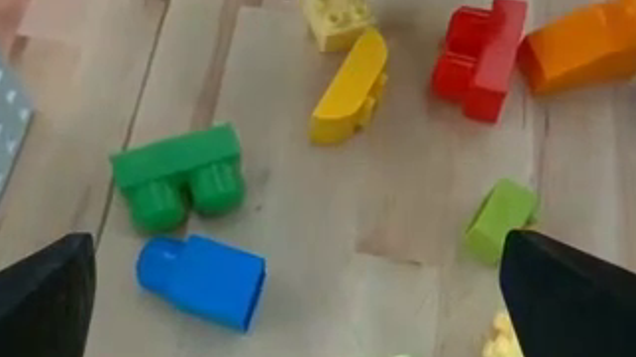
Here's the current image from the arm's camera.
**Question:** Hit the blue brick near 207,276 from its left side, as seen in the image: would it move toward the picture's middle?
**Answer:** yes

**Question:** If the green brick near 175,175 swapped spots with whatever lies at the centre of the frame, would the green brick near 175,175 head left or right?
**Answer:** right

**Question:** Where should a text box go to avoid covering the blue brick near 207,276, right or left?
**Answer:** right

